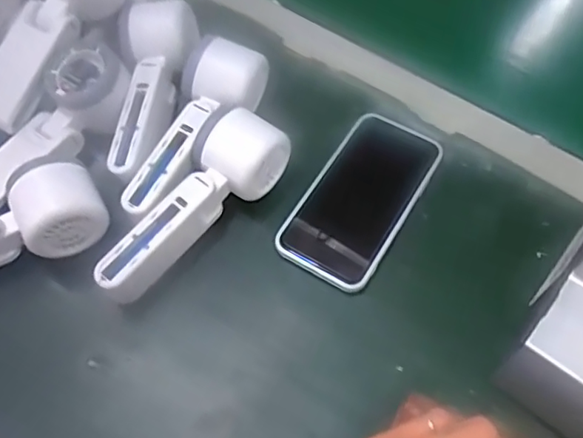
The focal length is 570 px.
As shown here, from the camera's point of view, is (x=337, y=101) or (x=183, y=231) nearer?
(x=183, y=231)

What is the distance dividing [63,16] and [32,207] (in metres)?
0.152

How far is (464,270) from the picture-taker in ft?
1.343

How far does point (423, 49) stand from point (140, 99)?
3.643 feet

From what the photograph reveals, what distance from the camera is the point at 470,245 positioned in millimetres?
416

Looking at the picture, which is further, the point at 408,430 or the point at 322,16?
the point at 322,16

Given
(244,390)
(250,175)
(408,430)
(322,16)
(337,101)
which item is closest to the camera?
(408,430)

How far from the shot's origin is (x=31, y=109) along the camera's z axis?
42.2cm

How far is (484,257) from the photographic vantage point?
0.412 m

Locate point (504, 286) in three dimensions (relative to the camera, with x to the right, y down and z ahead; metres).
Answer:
(0.151, 0.048, 0.402)

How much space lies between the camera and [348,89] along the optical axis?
1.525 ft

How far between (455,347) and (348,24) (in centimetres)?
107.5

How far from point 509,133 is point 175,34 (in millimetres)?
287

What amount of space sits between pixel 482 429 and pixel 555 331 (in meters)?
0.069

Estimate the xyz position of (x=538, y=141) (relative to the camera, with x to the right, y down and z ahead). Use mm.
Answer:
(205, -64, 474)

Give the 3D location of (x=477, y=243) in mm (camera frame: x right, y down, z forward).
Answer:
(136, 18, 416)

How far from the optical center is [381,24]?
1.340 m

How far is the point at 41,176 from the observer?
0.385 m

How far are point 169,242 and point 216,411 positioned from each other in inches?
4.47

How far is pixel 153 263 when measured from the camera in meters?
0.384

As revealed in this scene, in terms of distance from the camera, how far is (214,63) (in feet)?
1.438

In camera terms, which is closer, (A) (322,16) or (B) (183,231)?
(B) (183,231)

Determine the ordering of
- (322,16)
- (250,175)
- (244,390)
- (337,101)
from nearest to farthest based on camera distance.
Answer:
1. (244,390)
2. (250,175)
3. (337,101)
4. (322,16)
